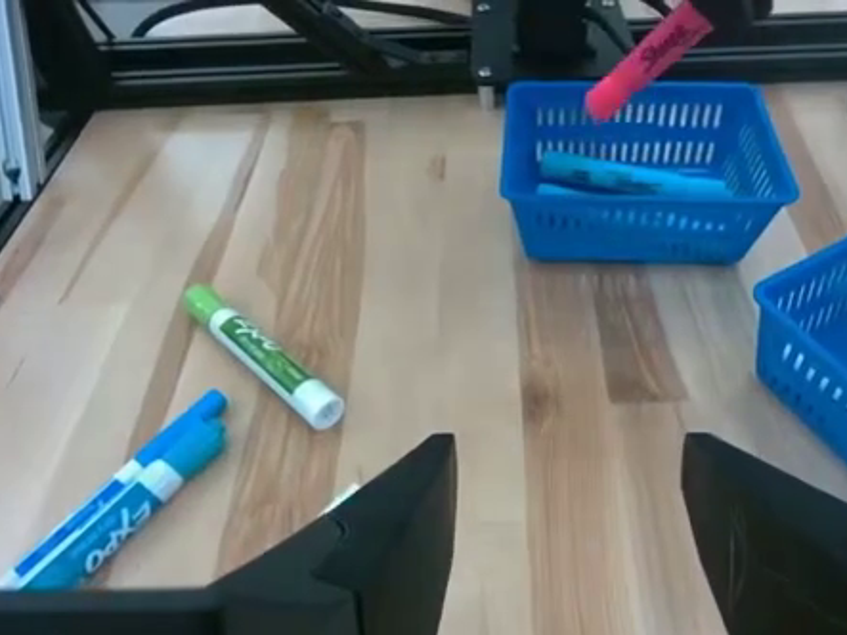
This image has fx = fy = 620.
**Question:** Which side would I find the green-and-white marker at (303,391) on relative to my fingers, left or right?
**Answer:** left

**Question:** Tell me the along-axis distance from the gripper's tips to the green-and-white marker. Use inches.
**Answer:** 6.7

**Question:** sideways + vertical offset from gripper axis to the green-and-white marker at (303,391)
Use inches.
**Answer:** 4.3 left, then 2.6 down

